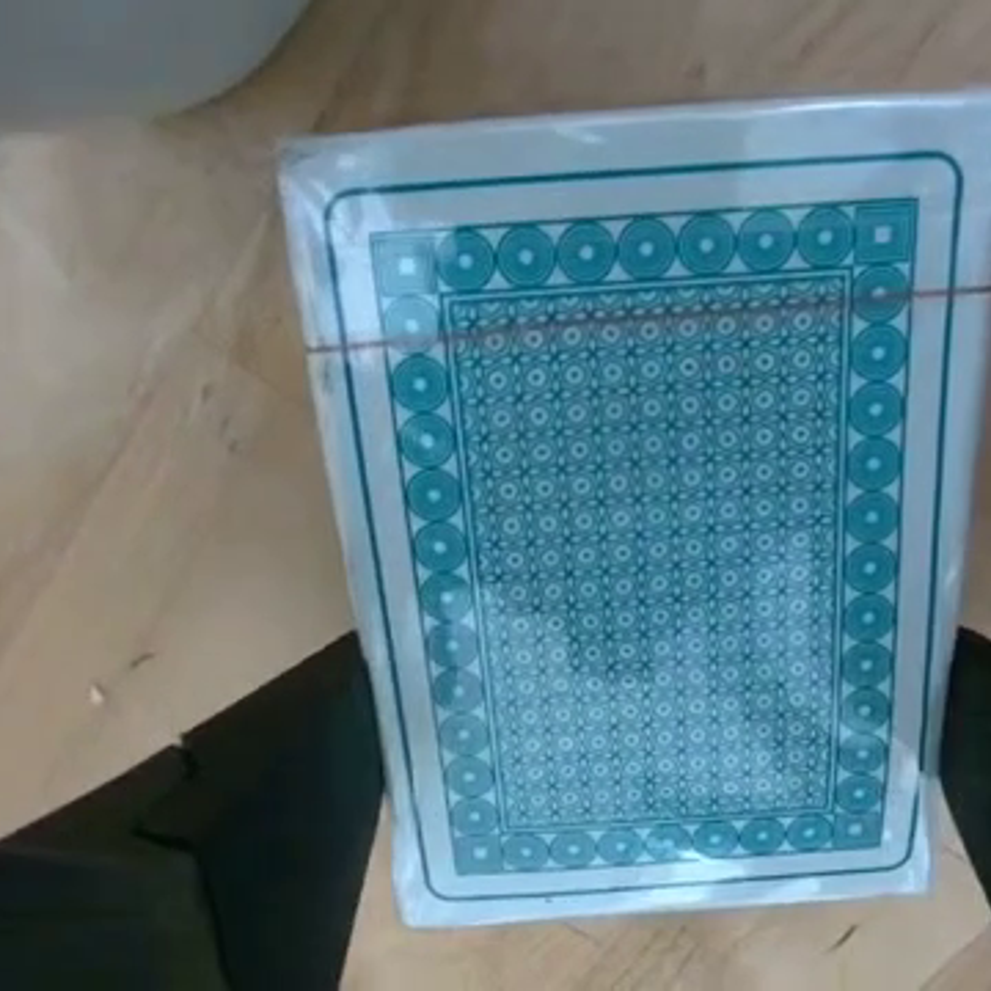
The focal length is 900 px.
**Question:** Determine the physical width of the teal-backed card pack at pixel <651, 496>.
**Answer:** 6.0 centimetres

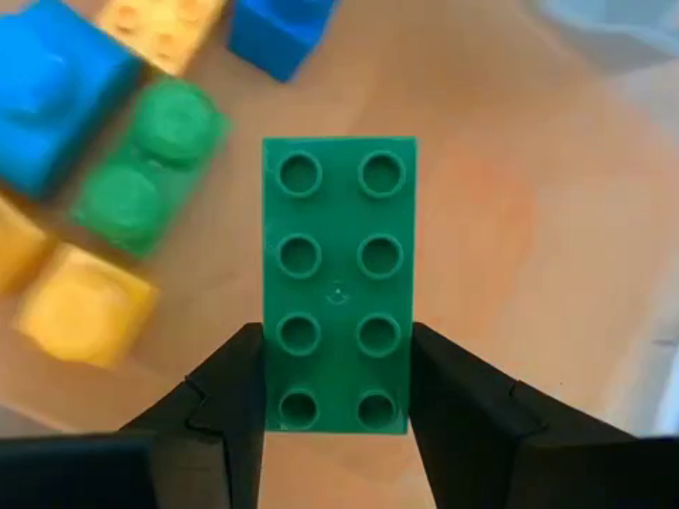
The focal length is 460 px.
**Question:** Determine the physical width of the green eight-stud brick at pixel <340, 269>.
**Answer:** 3.0 centimetres

